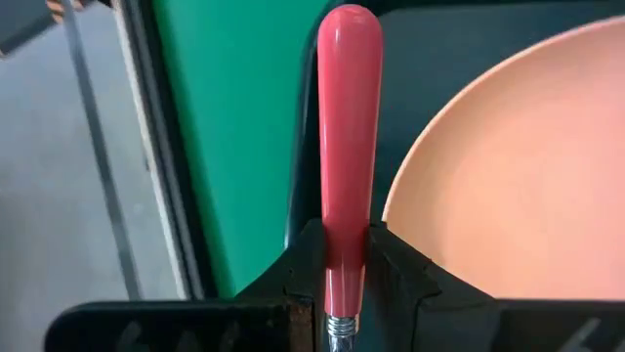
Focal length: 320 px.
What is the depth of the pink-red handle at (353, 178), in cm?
9.1
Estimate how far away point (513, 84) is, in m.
0.17
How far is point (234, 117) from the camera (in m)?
0.24
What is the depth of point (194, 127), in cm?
25.7
